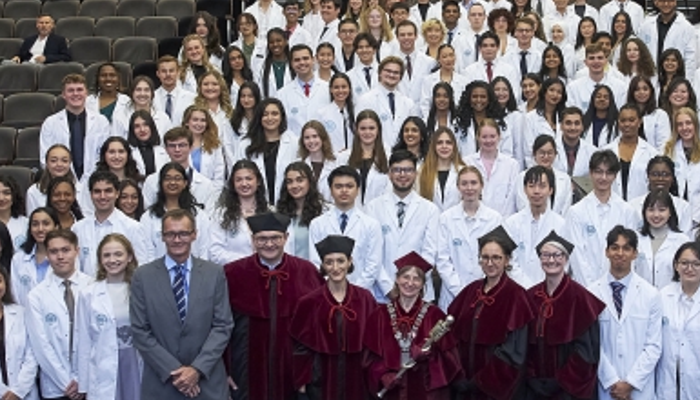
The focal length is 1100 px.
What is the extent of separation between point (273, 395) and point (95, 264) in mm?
1387

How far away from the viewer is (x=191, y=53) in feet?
31.5

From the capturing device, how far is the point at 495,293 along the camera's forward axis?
5.70 meters

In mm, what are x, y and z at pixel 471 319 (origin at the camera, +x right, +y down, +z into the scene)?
(638, 622, 5753)

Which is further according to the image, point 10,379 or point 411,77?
point 411,77

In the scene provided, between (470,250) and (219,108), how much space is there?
297 centimetres

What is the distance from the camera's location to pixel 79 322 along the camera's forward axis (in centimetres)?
589

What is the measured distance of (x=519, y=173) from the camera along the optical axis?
25.0 ft

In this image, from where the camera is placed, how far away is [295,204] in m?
6.58

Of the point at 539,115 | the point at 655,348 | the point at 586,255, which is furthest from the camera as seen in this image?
the point at 539,115

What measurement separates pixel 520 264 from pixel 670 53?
3.27 m

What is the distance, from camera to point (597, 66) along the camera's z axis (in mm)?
8808

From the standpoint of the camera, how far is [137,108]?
8.73 metres

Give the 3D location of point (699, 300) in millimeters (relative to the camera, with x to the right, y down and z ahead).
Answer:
(1800, 524, 5571)

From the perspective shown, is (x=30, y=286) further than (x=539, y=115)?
No

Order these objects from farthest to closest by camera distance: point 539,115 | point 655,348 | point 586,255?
point 539,115 > point 586,255 > point 655,348

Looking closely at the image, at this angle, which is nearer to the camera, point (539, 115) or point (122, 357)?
point (122, 357)

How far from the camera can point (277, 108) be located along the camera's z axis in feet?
25.5

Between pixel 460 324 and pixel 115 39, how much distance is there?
7706 mm

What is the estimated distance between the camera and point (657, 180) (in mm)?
6812

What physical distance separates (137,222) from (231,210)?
59 cm

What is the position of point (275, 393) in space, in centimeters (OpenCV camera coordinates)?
(-39, 102, 592)

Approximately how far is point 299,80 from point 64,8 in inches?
218
